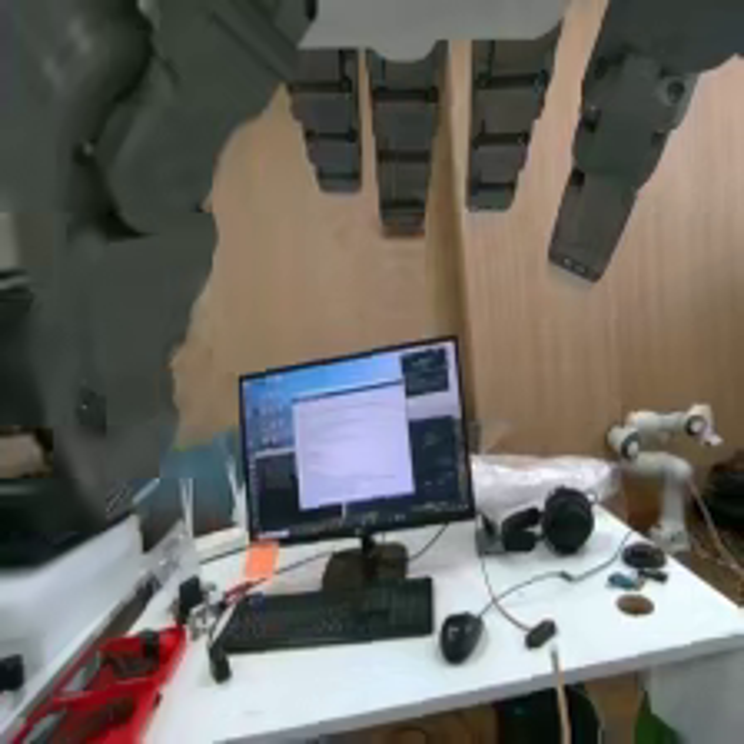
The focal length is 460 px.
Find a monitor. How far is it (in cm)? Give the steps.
Location: (360, 446)
Edge pixels: (245, 454), (463, 431)
Size in the image = sqrt((463 - 245)**2 + (454 - 431)**2) = 219 px
Actual size ~ 52.9 cm
Depth = focal length * actual size / size in the image = 460 * 52.9 / 219 = 111.1 cm
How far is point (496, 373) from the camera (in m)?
2.607
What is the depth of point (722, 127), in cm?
275.5
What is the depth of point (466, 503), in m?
1.046
